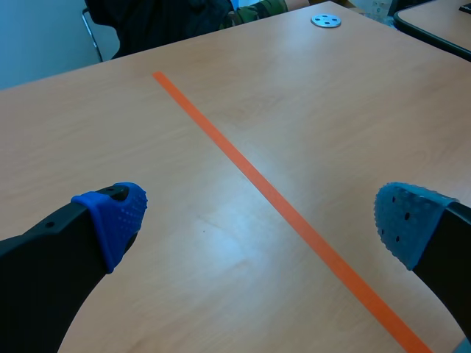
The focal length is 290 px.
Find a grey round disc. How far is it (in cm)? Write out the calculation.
Position in the image: (322, 20)
Edges: (311, 20), (341, 20)
Size in pixels = 341 - 311 = 30 px
Actual size ~ 6.9 cm
Distance = focal length * actual size / size in pixels = 290 * 6.9 / 30 = 66.7 cm
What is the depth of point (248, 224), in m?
0.338
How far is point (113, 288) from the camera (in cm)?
28.8
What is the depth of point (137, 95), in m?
0.478
